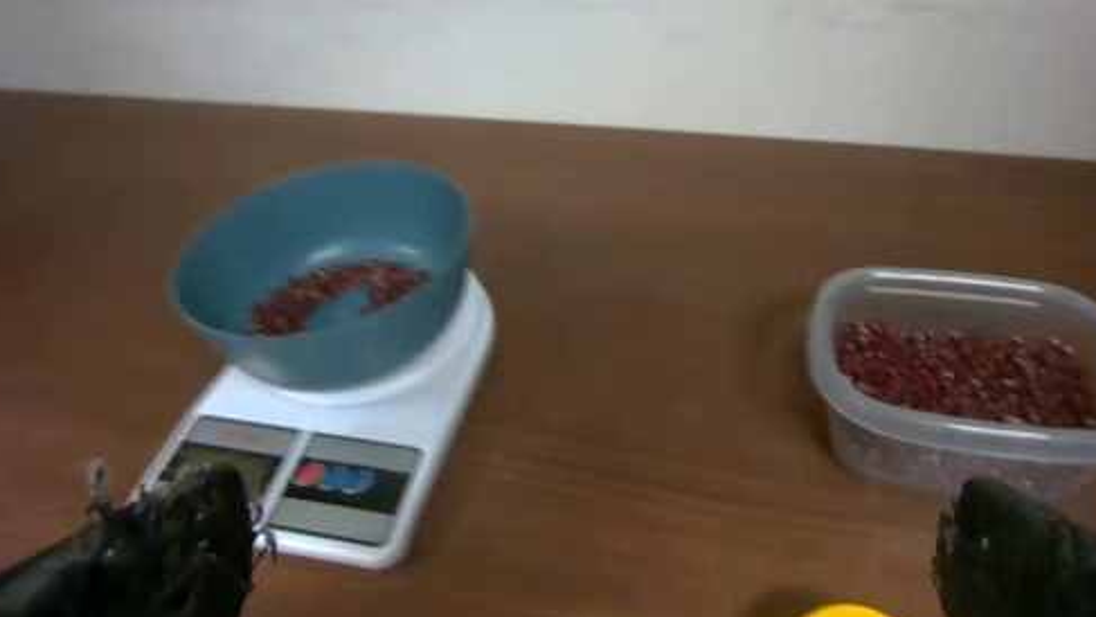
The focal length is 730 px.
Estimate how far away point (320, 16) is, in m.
0.729
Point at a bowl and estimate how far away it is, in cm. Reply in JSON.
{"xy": [358, 210], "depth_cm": 49.3}
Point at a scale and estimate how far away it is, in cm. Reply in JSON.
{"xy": [334, 453], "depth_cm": 39.8}
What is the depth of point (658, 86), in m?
0.701
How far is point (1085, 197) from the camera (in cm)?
61.1
